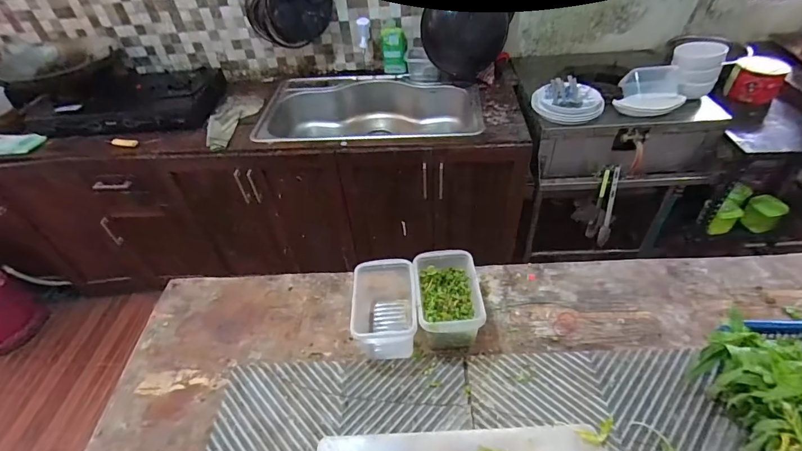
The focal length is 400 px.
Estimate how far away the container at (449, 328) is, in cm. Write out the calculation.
Opposite edges: (449, 250), (449, 348)
Physical size ≈ 17.2 cm
Size in pixels = 348 - 250 = 98 px
Depth = focal length * physical size / size in pixels = 400 * 17.2 / 98 = 70.2 cm
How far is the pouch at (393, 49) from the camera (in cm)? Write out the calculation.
Opposite edges: (393, 25), (397, 74)
Physical size ≈ 20.5 cm
Size in pixels = sqrt((397 - 393)^2 + (74 - 25)^2) = 49 px
Depth = focal length * physical size / size in pixels = 400 * 20.5 / 49 = 167.3 cm
